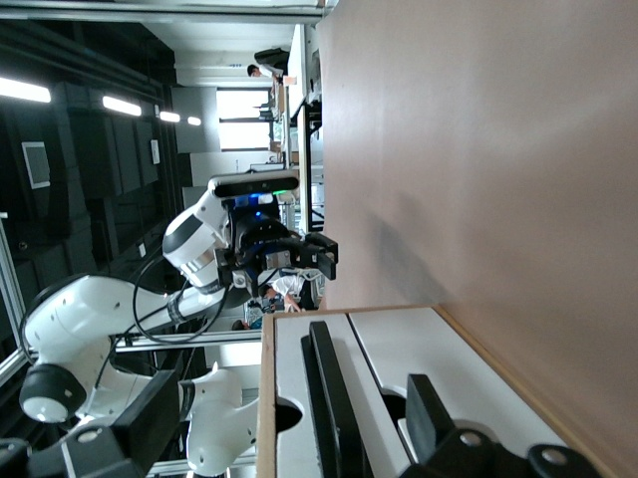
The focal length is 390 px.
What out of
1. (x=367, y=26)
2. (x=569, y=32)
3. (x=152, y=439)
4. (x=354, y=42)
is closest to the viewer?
(x=152, y=439)

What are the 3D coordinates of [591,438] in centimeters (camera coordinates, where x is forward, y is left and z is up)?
(24.3, -17.1, -12.6)

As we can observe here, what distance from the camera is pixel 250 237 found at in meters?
0.52

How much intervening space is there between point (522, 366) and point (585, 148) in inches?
6.93

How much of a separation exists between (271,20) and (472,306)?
3.896ft

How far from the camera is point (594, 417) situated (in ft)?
0.79

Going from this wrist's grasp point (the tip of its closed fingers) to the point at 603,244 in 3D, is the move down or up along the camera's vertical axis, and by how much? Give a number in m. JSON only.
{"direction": "up", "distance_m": 0.057}

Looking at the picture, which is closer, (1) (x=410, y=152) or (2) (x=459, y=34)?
(2) (x=459, y=34)

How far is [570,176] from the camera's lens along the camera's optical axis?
0.25 meters

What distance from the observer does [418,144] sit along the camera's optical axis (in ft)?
1.67

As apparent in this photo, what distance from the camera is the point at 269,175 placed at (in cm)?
55.4

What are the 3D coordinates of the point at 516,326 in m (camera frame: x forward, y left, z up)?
(0.317, -0.162, -0.071)

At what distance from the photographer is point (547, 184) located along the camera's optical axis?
0.895ft

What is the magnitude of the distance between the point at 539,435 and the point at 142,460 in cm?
24.3

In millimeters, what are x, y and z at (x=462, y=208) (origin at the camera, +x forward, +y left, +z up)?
(400, -146, 33)

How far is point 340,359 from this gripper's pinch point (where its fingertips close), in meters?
0.19

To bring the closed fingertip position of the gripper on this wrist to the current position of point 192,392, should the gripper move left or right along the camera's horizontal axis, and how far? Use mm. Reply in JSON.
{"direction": "left", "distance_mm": 286}

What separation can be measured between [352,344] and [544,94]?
0.866ft

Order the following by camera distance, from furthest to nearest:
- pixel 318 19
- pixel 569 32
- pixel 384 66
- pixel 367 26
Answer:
pixel 318 19 → pixel 367 26 → pixel 384 66 → pixel 569 32

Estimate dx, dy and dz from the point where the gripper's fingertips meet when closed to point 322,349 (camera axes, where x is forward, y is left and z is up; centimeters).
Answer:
(14.5, -1.2, -2.7)

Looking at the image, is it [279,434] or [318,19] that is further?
[318,19]

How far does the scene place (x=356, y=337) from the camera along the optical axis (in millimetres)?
391

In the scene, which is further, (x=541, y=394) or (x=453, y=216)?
(x=453, y=216)

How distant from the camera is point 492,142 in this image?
1.108ft

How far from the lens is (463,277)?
0.41m

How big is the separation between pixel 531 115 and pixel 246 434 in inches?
32.80

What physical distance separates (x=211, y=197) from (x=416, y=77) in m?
0.32
